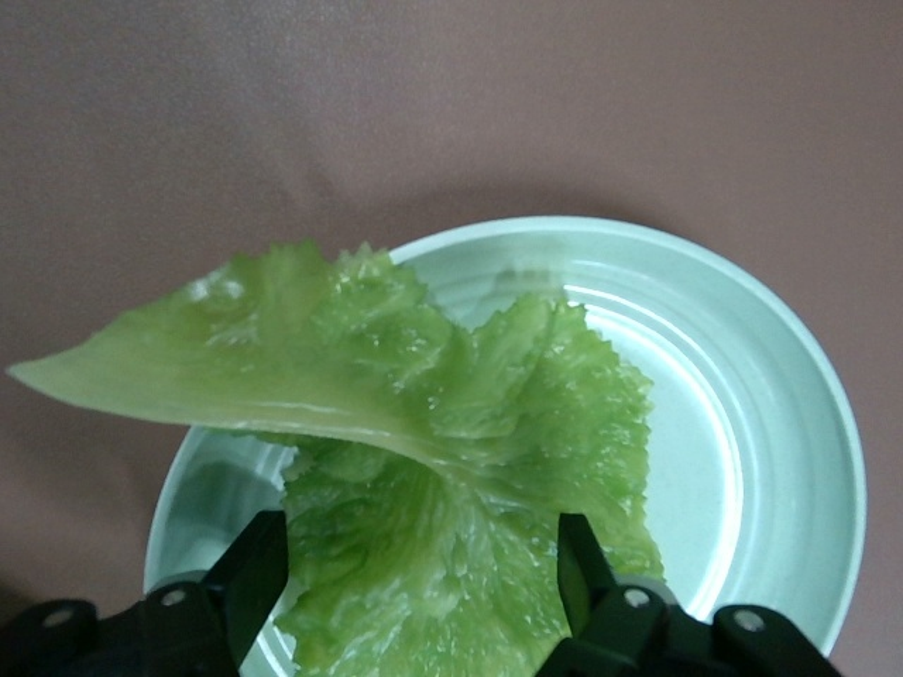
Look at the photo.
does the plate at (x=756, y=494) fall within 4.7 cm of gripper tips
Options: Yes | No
No
